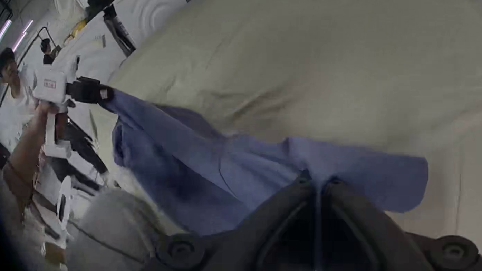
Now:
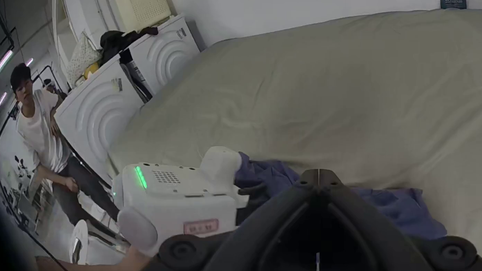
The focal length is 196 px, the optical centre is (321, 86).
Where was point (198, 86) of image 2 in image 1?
[170, 42]
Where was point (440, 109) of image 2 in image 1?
[400, 108]
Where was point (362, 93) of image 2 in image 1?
[314, 68]
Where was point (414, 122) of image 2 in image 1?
[360, 118]
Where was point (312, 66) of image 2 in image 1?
[276, 28]
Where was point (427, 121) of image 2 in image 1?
[377, 121]
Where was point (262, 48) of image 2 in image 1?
[240, 4]
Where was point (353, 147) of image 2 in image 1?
[279, 135]
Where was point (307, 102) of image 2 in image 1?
[254, 72]
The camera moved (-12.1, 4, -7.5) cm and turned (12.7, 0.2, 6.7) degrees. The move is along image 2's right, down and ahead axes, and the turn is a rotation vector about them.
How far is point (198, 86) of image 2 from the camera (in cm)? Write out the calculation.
In image 1: (170, 42)
Lens distortion: too large to triangulate
Depth ≈ 78.2 cm
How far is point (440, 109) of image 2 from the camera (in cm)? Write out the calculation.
In image 1: (400, 108)
Lens distortion: too large to triangulate
Depth ≈ 38.1 cm
